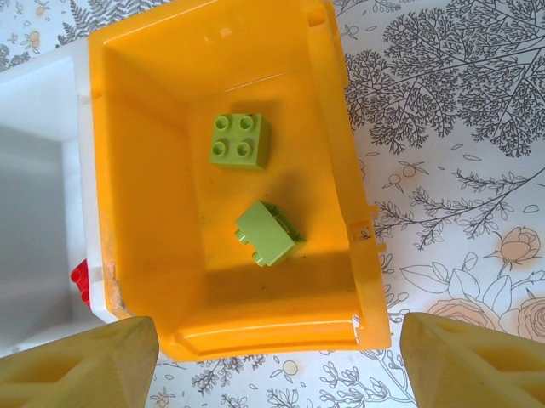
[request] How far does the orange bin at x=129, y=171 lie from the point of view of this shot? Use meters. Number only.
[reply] 0.171
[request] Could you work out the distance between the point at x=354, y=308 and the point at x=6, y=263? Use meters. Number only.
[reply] 0.224
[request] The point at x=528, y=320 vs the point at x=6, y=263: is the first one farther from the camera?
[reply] No.
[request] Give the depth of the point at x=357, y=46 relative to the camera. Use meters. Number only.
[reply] 0.208
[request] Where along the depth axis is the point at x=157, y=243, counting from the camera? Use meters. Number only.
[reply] 0.182
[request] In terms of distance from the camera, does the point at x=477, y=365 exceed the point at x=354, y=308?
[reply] No.
